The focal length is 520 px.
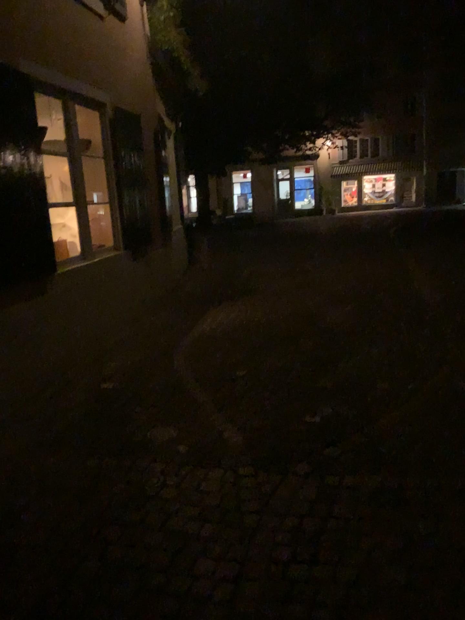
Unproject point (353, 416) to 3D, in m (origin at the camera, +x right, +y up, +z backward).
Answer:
(0.76, -0.70, -3.20)

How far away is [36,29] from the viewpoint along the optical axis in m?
3.88

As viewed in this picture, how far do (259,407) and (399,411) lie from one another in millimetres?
893

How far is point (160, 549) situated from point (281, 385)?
5.90 ft

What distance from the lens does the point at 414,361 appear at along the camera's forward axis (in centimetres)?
403

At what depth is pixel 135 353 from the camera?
15.0 feet

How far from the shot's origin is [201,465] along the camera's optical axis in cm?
278

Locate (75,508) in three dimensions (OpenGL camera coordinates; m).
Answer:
(-0.74, -0.97, -2.45)

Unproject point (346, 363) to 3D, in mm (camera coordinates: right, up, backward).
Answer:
(907, -475, -4086)

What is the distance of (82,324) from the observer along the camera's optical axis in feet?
14.9

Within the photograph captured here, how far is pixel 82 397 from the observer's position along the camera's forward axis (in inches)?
146

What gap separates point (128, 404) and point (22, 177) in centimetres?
174

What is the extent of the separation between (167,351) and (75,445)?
1700 millimetres

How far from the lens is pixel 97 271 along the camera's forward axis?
4.84m

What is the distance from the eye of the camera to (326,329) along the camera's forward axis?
4.96m

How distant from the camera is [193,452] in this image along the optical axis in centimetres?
291
